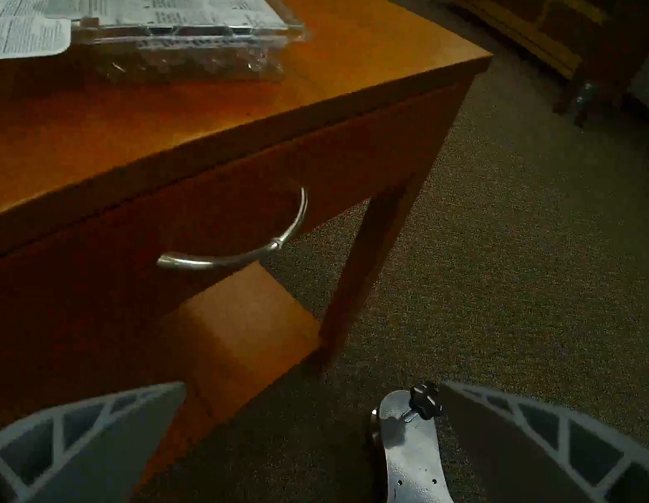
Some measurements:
extra depth of the surface at x=495, y=234 over the surface at x=239, y=12 - 100 cm
the surface at x=158, y=487/the surface at x=609, y=255 farther from lens - the surface at x=609, y=255
the surface at x=625, y=317 camera range - 110 cm
spatial distance the surface at x=239, y=12 to the surface at x=609, y=255 - 148 cm
the surface at x=519, y=340 z distance from camera - 95 cm
the surface at x=305, y=104 range from camera - 21 cm
Euclidean distance the surface at x=519, y=340 to the surface at x=495, y=234 - 37 cm
